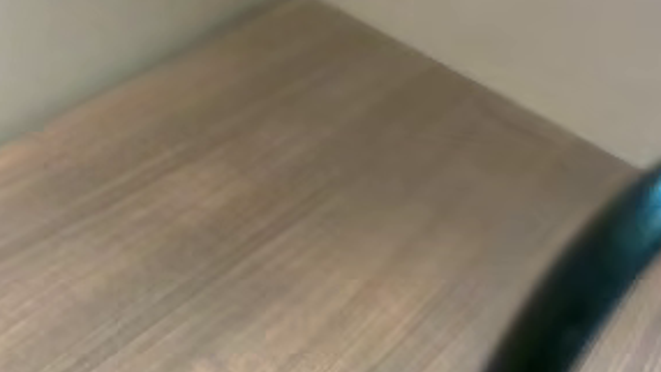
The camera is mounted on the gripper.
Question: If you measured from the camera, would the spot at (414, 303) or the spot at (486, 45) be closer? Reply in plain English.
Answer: I'd say the spot at (414, 303).

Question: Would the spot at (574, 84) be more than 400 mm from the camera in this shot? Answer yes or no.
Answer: Yes.

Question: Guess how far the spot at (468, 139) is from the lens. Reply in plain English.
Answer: That's 792 mm.

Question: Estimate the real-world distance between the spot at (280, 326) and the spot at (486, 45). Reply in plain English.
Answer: Somewhere around 433 mm.

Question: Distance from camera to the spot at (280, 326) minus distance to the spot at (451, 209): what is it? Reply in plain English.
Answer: Approximately -129 mm.

